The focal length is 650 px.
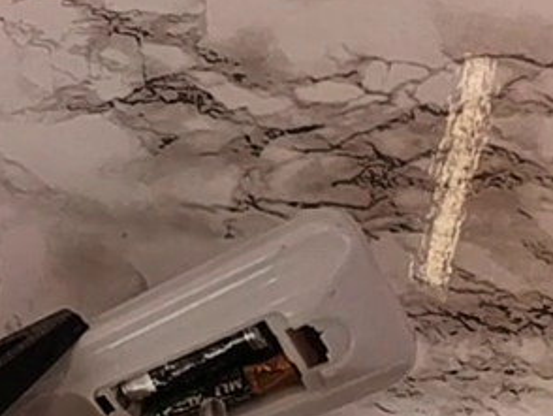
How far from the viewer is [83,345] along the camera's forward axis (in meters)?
0.158

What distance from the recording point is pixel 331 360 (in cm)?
14.9

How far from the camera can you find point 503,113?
0.719 ft

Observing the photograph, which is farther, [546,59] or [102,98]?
[102,98]

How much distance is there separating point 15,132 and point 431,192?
0.170 m

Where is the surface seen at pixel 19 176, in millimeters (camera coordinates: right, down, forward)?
(-106, -14, 255)

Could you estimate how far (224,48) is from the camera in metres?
0.244

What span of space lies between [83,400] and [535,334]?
0.479 feet

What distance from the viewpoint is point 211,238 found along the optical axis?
0.767 ft

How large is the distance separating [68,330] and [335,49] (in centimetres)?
14.0

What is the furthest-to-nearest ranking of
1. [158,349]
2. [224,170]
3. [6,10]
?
[6,10] > [224,170] > [158,349]

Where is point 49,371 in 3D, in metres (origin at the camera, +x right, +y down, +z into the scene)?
(-0.059, 0.043, 0.158)

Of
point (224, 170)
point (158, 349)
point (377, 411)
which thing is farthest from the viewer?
point (224, 170)

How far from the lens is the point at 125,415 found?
159mm

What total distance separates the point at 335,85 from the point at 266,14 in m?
0.040

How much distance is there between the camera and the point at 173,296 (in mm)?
152

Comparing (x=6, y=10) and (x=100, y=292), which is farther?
(x=6, y=10)

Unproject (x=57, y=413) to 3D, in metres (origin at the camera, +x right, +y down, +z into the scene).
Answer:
(-0.058, 0.054, 0.159)

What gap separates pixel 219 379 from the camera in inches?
6.08

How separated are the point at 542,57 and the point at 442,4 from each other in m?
0.041

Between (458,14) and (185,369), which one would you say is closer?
(185,369)

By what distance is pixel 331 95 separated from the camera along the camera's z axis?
0.233 meters
